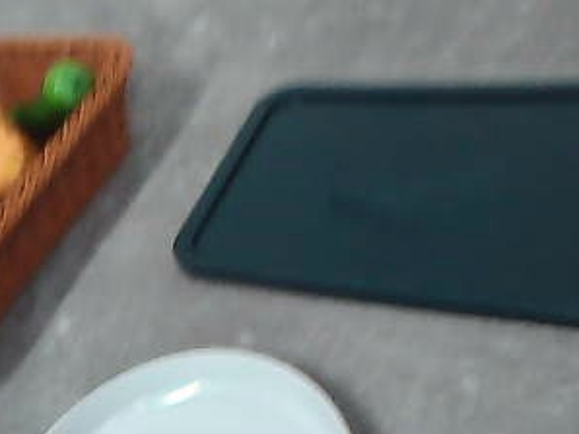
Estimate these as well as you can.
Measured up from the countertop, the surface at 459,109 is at 0.0 cm.
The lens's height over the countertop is 34.0 cm.
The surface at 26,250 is 2.1 cm above the countertop.
